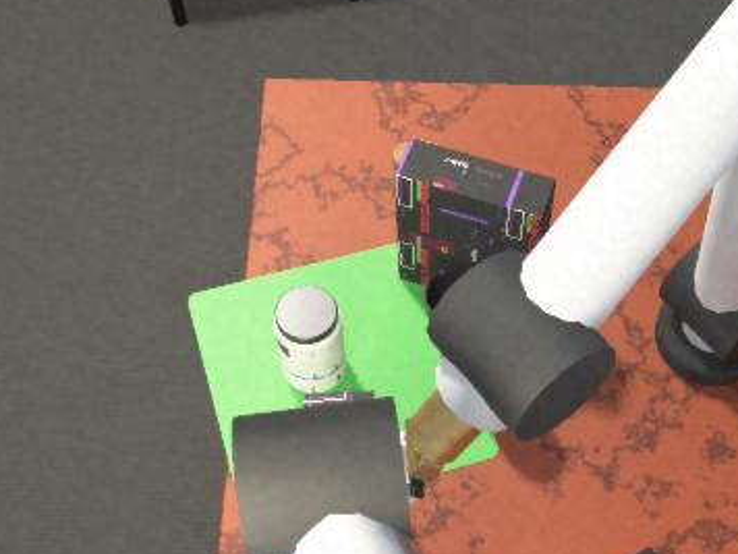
Operator: Find the distance between the jar at (309,339) and the camera.
a) 4.8 ft
b) 10.1 ft
Robot: a
Operator: Is the surface at (293,299) at less than 10 ft from the camera?
a) No
b) Yes
Robot: b
Operator: Is the surface at (330,223) nearer to the camera than the box at (465,210), or the other way round?
a) the surface at (330,223)
b) the box at (465,210)
Robot: b
Operator: Is it the surface at (560,104) or the surface at (426,175) that's closer to the camera?
a) the surface at (426,175)
b) the surface at (560,104)
Robot: a
Operator: From the camera, how far is the surface at (461,310)?
a) 6.6 ft
b) 12.7 ft
c) 24.3 ft
d) 3.4 ft
Robot: d
Operator: Checking: how far is the surface at (285,237) from my camera right now?
a) 12.3 ft
b) 5.6 ft
c) 2.6 ft
Robot: b
